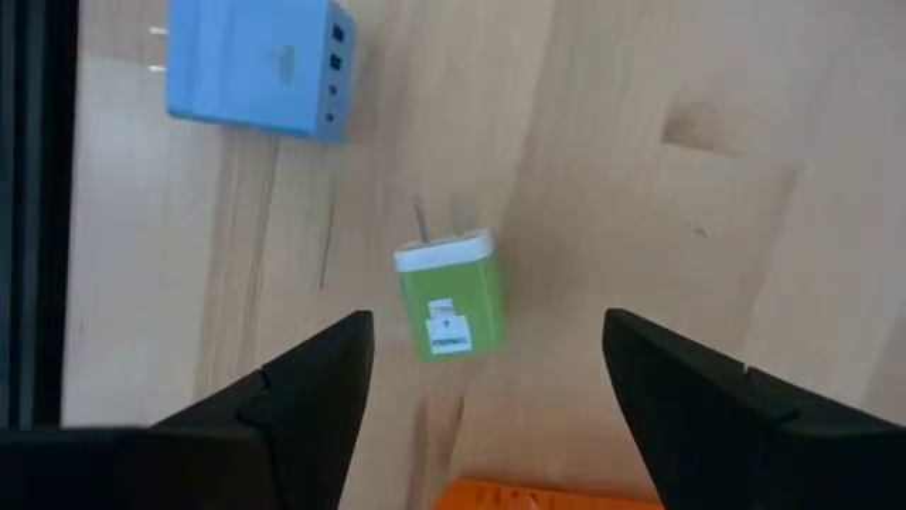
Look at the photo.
Input: distance left right from fingers to the light blue charger block at (255, 71)?
Output: 74 mm left
Input: wrist camera: gripper needs up or down to point at the light blue charger block at (255, 71)?
Output: up
Input: How far forward until the jaws are level with the light blue charger block at (255, 71)?
Output: about 63 mm
